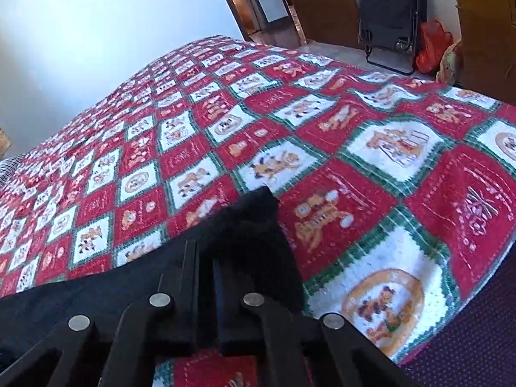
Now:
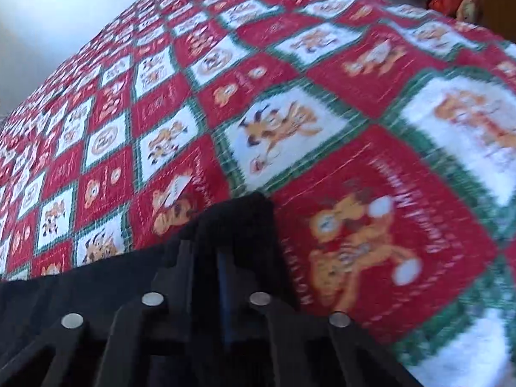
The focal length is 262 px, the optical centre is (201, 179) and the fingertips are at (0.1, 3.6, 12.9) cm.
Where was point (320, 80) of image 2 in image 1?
[304, 136]
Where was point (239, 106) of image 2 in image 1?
[248, 156]
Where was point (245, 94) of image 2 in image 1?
[253, 147]
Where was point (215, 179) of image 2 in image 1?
[234, 199]
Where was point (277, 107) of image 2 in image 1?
[274, 154]
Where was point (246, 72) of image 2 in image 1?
[253, 132]
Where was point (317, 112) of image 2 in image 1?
[300, 155]
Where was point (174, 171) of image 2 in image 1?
[203, 198]
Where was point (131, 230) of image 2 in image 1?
[169, 239]
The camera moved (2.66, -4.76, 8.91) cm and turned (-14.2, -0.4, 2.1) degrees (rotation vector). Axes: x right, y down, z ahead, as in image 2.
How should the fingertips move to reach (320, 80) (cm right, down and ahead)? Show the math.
Same point in image 1: (304, 136)
Lens distortion: too large to triangulate
Estimated depth ≈ 17.5 cm
Right of the camera ≈ 9.1 cm
Down from the camera ≈ -7.5 cm
Offset = (right, down, depth) - fingertips = (9.1, -7.5, 17.5) - (0.1, 3.6, 12.9) = (9.0, -11.1, 4.6) cm
Is that point where the fingertips would close? no
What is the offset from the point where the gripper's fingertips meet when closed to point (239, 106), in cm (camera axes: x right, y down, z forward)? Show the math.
Same point in image 1: (248, 156)
Lens distortion: small
Without the rotation = (248, 156) rotated by (14.2, 0.4, -2.1) degrees = (250, 86)
Shift in y = 86 - 106 = -20 px
Pixels from centre = 86 - 179 = -93 px
Depth = (focal length * move down - pixels from centre * move ahead) / shift = (262 * (-4.76) - (-93) * 8.91) / (-20) = (-1247.12 - (-828.63)) / (-20) = -418.49 / (-20) = 20.9 cm
Right of the camera ≈ 3.2 cm
Down from the camera ≈ -5.9 cm
Offset = (right, down, depth) - fingertips = (3.2, -5.9, 20.9) - (0.1, 3.6, 12.9) = (3.1, -9.5, 8.0) cm
Is that point where the fingertips would close? no
